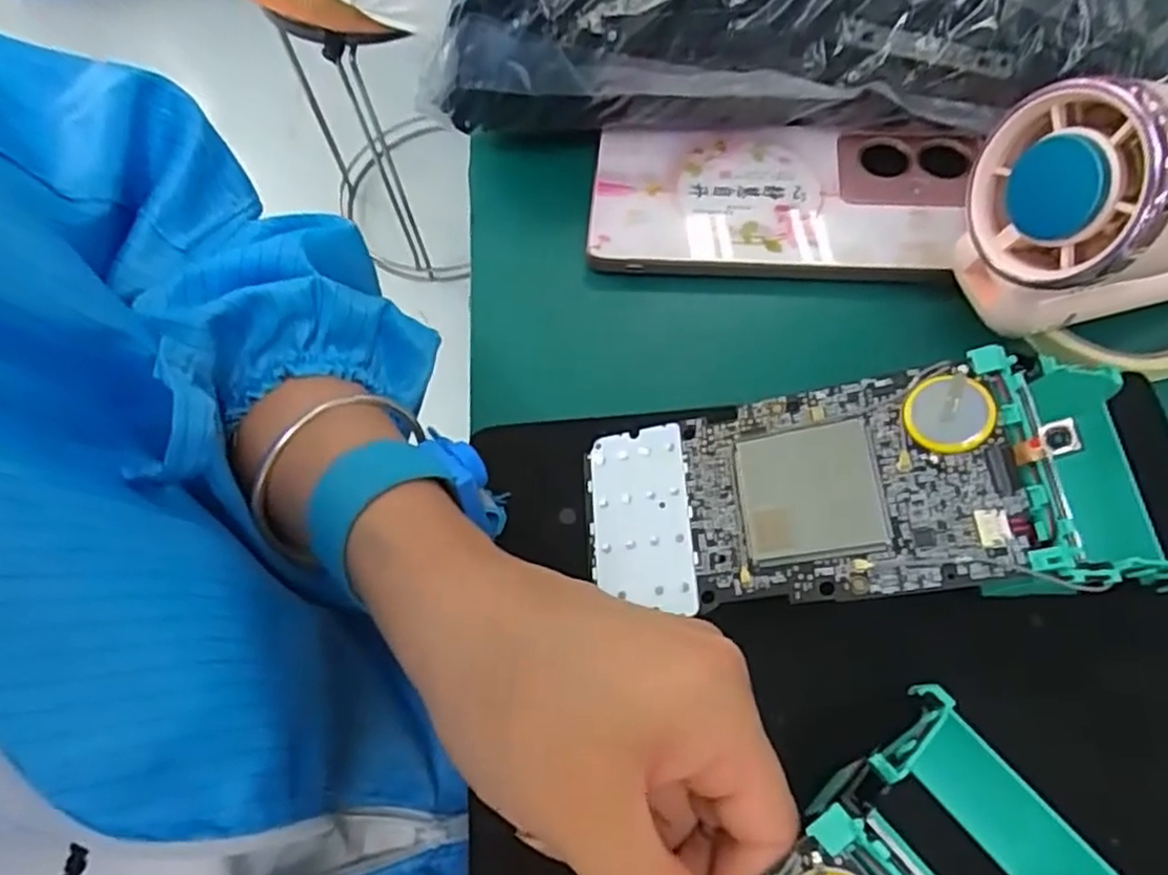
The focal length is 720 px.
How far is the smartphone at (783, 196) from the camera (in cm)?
30.1
